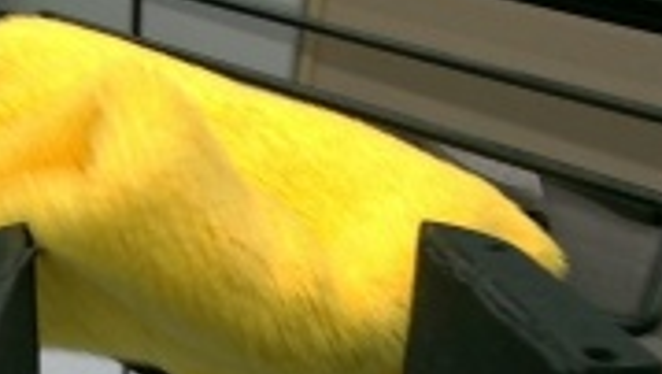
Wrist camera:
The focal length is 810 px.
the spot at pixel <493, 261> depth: 3.8 in
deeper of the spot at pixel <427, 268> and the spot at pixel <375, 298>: The spot at pixel <375, 298>
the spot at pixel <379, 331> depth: 5.3 in
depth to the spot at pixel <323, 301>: 5.4 in
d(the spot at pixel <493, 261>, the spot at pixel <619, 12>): 38.6 in
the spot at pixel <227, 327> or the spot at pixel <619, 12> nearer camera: The spot at pixel <227, 327>
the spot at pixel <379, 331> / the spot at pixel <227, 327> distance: 1.0 in
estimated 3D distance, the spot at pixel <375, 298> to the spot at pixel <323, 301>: 0.3 in
